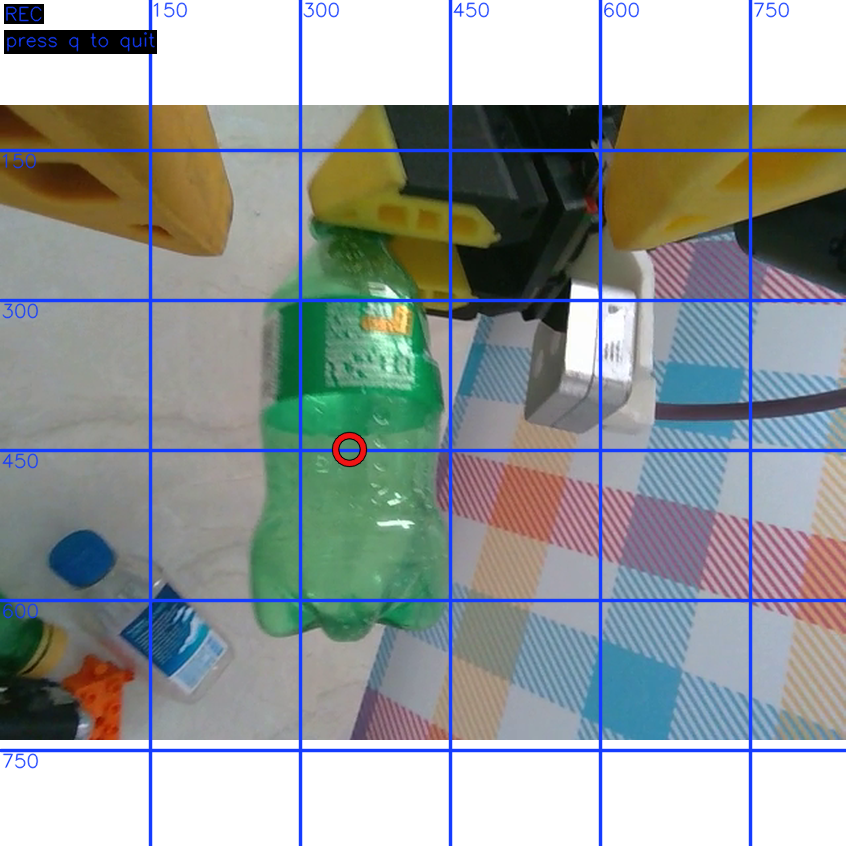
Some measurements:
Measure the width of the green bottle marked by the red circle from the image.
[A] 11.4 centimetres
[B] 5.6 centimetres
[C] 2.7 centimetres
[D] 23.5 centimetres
[B]

